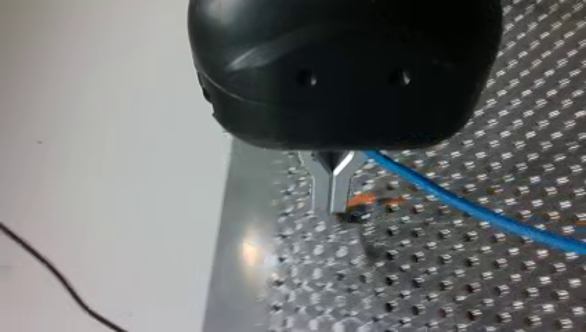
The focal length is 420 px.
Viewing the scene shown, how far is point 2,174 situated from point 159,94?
0.19 m

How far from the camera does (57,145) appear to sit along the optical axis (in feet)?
1.49

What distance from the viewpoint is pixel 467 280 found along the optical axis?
326 millimetres

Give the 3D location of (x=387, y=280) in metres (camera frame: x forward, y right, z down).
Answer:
(0.340, 0.073, 0.082)

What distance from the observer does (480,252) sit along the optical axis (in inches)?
13.10

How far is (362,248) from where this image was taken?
350mm

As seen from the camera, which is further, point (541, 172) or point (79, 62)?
point (79, 62)

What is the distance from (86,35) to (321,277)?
1.304 feet

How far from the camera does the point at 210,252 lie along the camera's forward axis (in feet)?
1.25

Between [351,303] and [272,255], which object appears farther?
[272,255]

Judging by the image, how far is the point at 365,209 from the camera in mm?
361

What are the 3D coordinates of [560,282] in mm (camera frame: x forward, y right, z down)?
(313, 195, 77)

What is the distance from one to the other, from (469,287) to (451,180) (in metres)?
0.09

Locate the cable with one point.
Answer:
[470,208]

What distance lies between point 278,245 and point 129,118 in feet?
0.72

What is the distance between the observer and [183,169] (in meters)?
0.41

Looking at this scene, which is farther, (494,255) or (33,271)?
(33,271)

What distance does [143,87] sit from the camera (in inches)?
18.05
